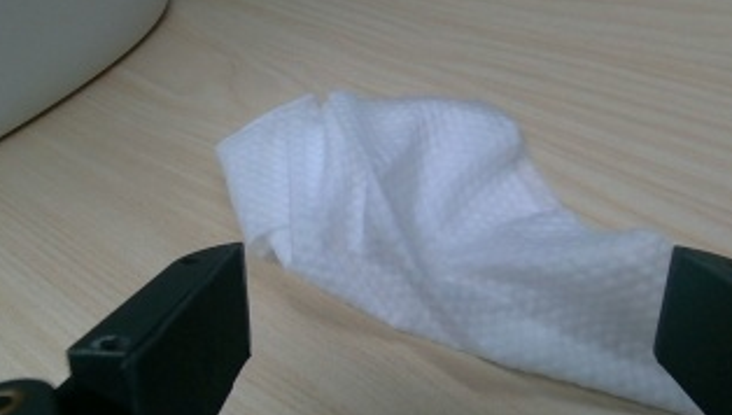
**Compute the depth of the tissue at [434, 231] in camera coordinates.
A: 4.1in
B: 5.8in**
B

**How much distance separates the camera from the point at [427, 87]?
A: 7.6in
B: 36.2in
C: 12.8in
D: 21.5in**
A

**Compare the point at [609, 287] with the point at [257, 8]: which one is closer to the camera?
A: the point at [257, 8]
B: the point at [609, 287]**
B

**The tissue at [434, 231] and the point at [427, 87]: distance?
A: 2.7in
B: 1.7in**
A

